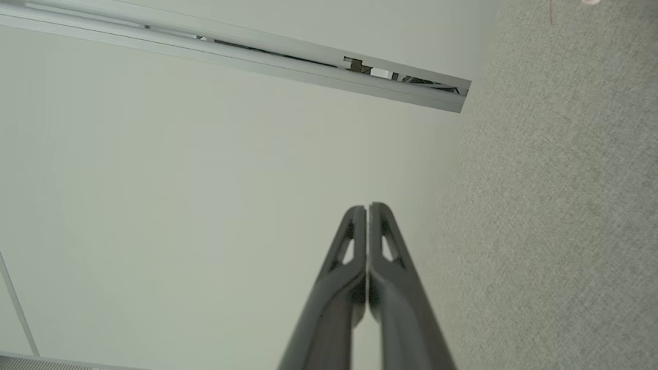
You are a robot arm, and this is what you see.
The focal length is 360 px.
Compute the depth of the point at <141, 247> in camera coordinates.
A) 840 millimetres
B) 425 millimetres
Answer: A
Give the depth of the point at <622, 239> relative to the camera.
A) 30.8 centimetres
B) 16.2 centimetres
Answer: B
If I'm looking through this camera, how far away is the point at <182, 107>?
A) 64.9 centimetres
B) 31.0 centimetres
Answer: A
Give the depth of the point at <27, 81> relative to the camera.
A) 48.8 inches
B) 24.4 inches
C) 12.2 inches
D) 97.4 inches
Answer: B
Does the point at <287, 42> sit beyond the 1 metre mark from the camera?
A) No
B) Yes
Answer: A
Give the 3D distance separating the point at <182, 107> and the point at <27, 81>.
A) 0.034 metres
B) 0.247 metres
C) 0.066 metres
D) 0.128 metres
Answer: B
